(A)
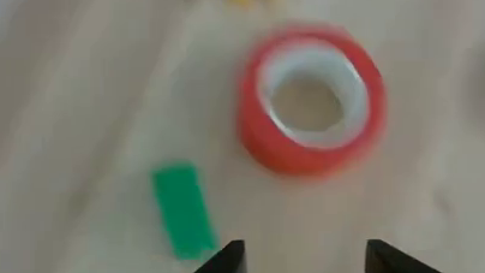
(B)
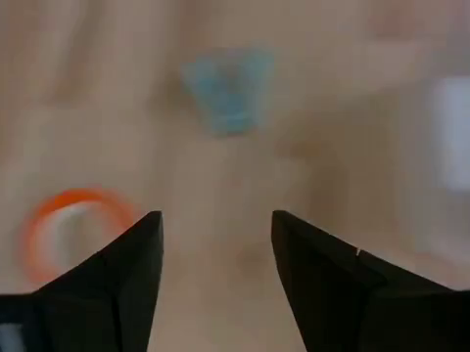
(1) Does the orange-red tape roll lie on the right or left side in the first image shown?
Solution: Right.
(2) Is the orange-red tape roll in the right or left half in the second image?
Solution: Left.
